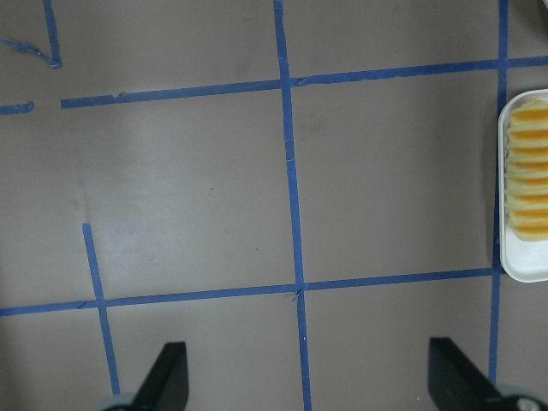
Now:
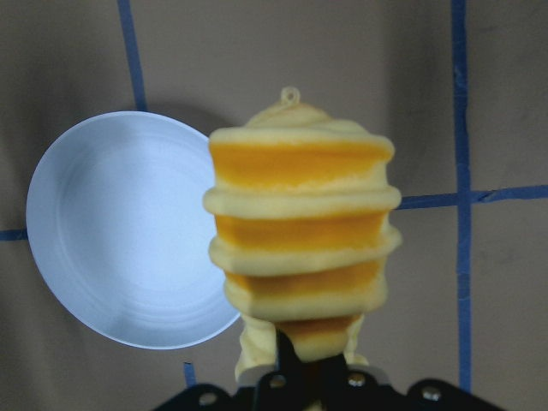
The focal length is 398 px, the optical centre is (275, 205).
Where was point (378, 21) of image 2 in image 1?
out of view
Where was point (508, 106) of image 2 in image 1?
[309, 16]
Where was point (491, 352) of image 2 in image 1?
[313, 202]
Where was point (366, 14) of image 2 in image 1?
out of view
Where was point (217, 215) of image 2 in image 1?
moved
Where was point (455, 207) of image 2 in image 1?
[280, 90]
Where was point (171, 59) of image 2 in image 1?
out of view
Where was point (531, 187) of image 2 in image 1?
[329, 74]
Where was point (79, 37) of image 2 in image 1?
out of view
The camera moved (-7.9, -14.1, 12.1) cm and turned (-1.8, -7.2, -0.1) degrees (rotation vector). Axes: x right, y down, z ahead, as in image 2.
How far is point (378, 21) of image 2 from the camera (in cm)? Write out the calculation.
Match in image 1: out of view, so can't triangulate
Depth: about 28.4 cm
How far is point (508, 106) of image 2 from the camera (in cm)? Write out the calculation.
Match in image 1: (309, 16)
Lens distortion: small
With the camera's turn undone = (309, 16) rotated by (1.8, 7.2, 0.1) degrees = (362, -3)
Disparity in x = 362 - 508 = -146 px
Pixels from centre = 362 - 275 = 87 px
Depth = (focal length * move right - pixels from centre * move ahead) / disparity = (398 * (-7.9) - 87 * 12.1) / (-146) = (-3144.2 - 1052.7) / (-146) = -4196.9 / (-146) = 28.7 cm
